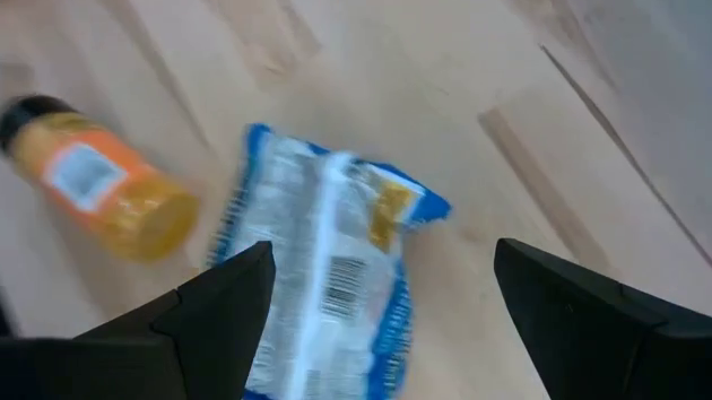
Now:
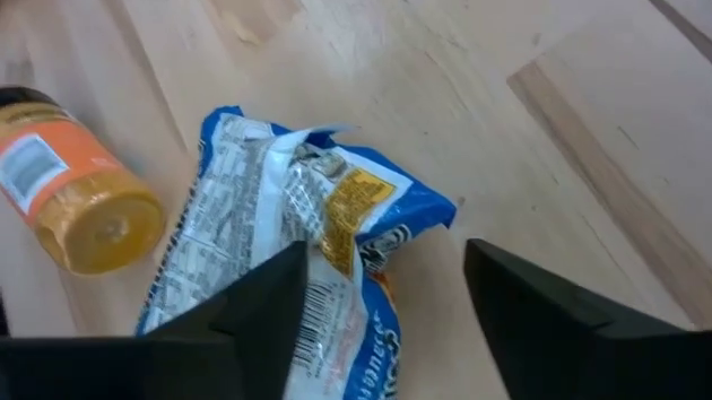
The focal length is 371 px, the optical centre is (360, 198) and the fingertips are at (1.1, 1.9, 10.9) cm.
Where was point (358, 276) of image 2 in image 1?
[395, 252]
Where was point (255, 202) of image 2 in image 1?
[320, 204]
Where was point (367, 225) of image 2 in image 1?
[402, 218]
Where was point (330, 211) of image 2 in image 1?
[377, 209]
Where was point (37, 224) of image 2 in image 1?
[103, 222]
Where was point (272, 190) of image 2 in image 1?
[332, 196]
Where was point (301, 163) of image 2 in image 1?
[351, 176]
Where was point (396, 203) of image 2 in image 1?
[418, 204]
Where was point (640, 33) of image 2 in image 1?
[561, 100]
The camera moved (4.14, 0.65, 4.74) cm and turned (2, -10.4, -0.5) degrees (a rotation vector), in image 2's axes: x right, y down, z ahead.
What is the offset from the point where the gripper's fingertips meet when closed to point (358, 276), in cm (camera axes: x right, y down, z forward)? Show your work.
Same point in image 1: (395, 252)
Lens distortion: small
Without the rotation = (395, 252) rotated by (-2, 10.4, 0.5) degrees = (465, 268)
Disparity in x = 465 − 358 = 107 px
Pixels from centre = 465 − 360 = 105 px
Depth = (focal length × move right − pixels from centre × move ahead) ÷ disparity = (371 × 4.14 − 105 × 4.74) ÷ 107 = (1535.94 − 497.7) ÷ 107 = 1038.24 ÷ 107 = 9.7 cm
Right of the camera = (x − centre x) × depth ÷ focal length = (358 − 360) × 9.7 ÷ 371 = -0.1 cm
Down from the camera = (y − centre y) × depth ÷ focal length = (276 − 198) × 9.7 ÷ 371 = 2.0 cm
Offset = (right, down, depth) − fingertips = (-0.1, 2.0, 9.7) − (1.1, 1.9, 10.9) = (-1.2, 0.1, -1.2) cm
Would the fingertips close on that exact spot? yes
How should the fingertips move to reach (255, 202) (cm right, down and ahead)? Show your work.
Same point in image 1: (320, 204)
Lens distortion: small
Without the rotation = (320, 204) rotated by (-2, 10.4, 0.5) degrees = (387, 217)
Disparity in x = 387 − 255 = 132 px
Pixels from centre = 387 − 360 = 27 px
Depth = (focal length × move right − pixels from centre × move ahead) ÷ disparity = (371 × 4.14 − 27 × 4.74) ÷ 132 = (1535.94 − 127.98) ÷ 132 = 1407.96 ÷ 132 = 10.7 cm
Right of the camera = (x − centre x) × depth ÷ focal length = (255 − 360) × 10.7 ÷ 371 = -3.0 cm
Down from the camera = (y − centre y) × depth ÷ focal length = (202 − 198) × 10.7 ÷ 371 = 0.1 cm
Offset = (right, down, depth) − fingertips = (-3.0, 0.1, 10.7) − (1.1, 1.9, 10.9) = (-4.1, -1.8, -0.2) cm
Would the fingertips close on that exact spot? maybe
